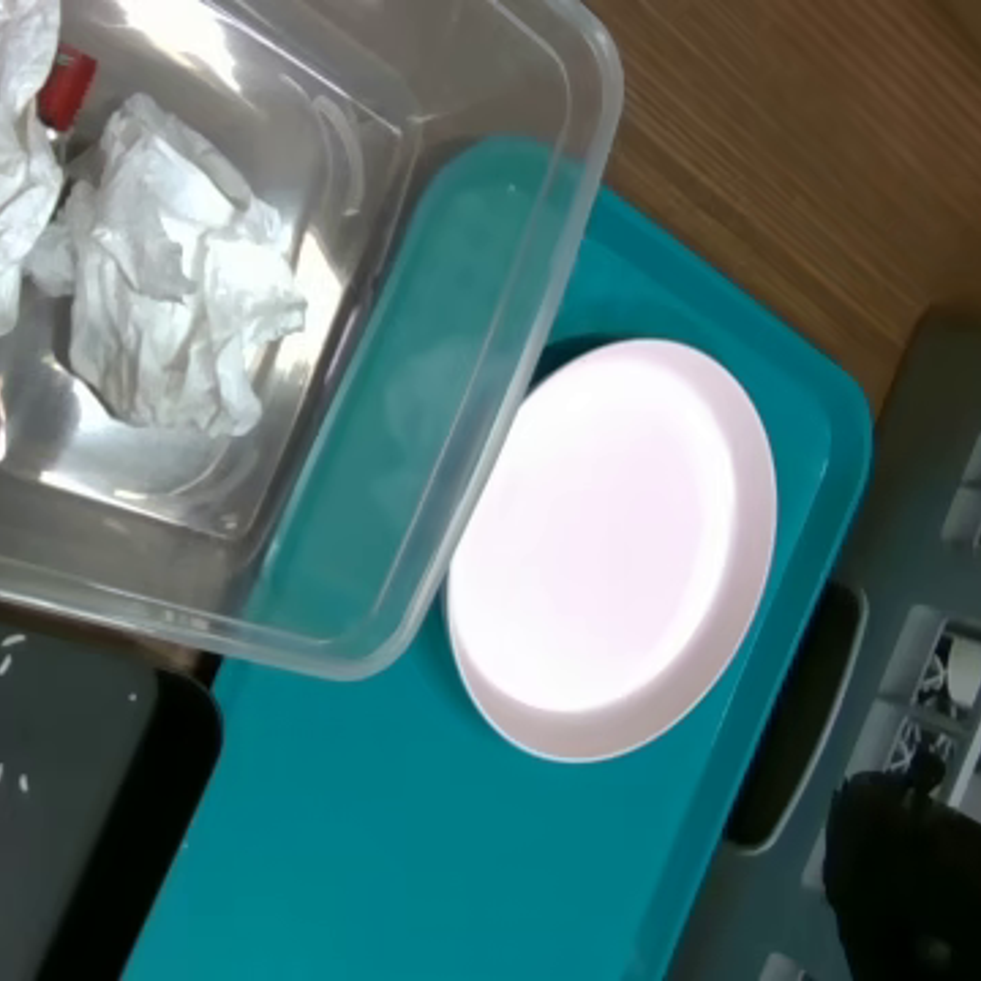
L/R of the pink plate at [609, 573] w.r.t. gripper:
Right.
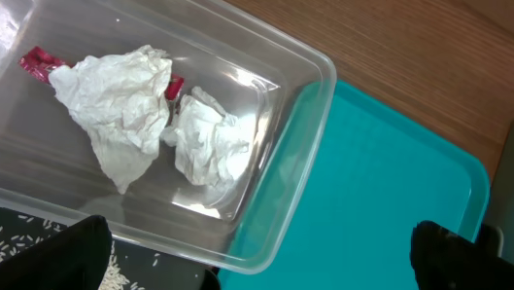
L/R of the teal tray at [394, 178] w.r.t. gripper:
Right.
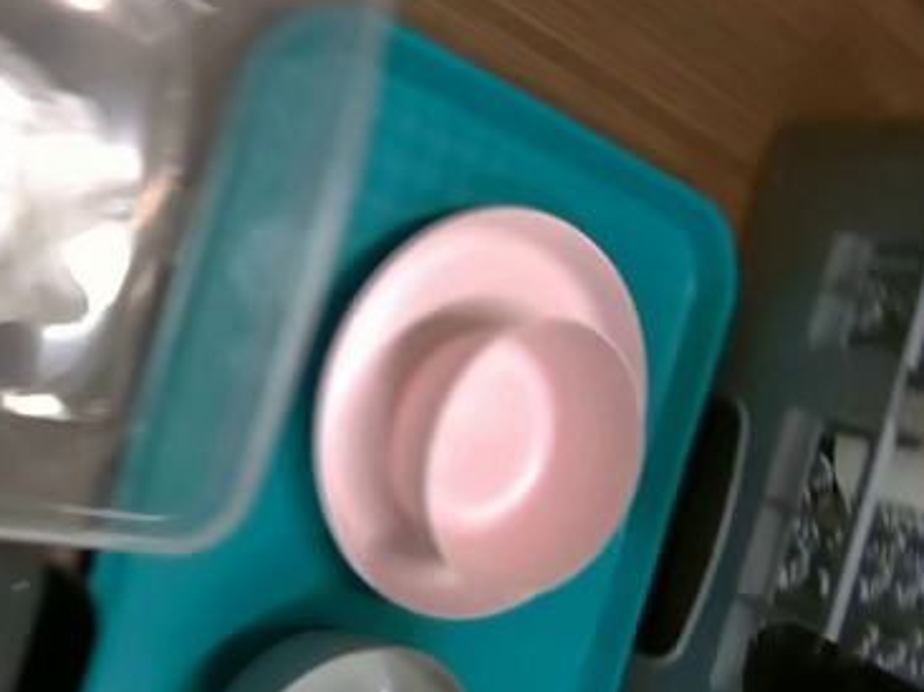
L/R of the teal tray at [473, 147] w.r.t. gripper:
Right.
